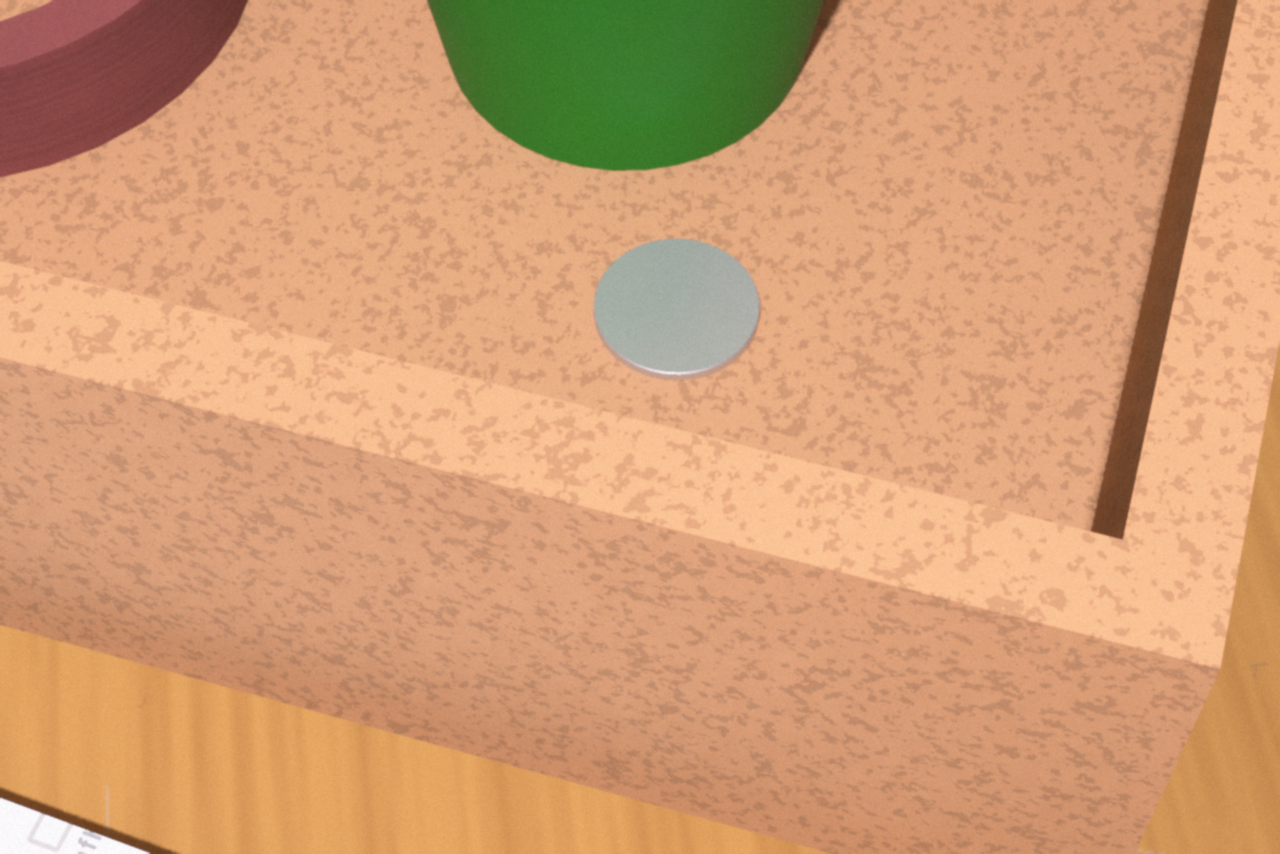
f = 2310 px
[request] What depth would a depth sensor at the camera report for the coin?
[reply] around 347 millimeters
[request] Does the coin fit in 10 millimeters of space side to side? Return a boolean.
[reply] false
